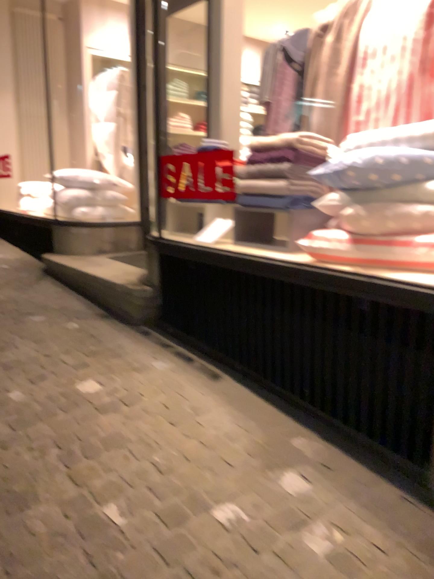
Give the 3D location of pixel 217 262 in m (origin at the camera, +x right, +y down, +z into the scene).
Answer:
(0.01, -0.11, 2.62)

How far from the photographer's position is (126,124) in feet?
14.4

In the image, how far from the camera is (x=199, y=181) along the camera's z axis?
8.64ft

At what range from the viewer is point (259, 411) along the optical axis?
216cm

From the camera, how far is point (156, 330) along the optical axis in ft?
9.94

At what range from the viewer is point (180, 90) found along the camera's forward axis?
4.27m

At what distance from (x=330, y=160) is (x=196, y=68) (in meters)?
2.40

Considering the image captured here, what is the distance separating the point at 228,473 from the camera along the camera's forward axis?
5.72ft

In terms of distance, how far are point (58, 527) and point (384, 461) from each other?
1.23 meters

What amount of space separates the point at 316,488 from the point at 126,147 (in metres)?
3.59

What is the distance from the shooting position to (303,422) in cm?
206

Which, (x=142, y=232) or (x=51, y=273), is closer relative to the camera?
(x=142, y=232)

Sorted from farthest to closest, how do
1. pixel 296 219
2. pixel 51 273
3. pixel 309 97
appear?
pixel 51 273 → pixel 309 97 → pixel 296 219

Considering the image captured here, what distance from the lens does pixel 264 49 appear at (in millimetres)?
3172

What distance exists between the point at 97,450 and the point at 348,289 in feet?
3.80

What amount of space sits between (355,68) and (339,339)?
4.83ft

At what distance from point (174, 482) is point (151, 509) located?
0.15 meters

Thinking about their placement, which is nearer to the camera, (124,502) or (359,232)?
(124,502)

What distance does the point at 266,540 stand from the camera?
1446 mm

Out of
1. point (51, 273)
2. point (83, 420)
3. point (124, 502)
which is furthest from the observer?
point (51, 273)

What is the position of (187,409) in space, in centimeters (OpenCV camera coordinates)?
(-12, 55, 212)

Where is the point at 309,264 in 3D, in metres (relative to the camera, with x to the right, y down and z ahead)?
(0.41, -0.08, 2.13)

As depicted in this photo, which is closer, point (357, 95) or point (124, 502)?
point (124, 502)
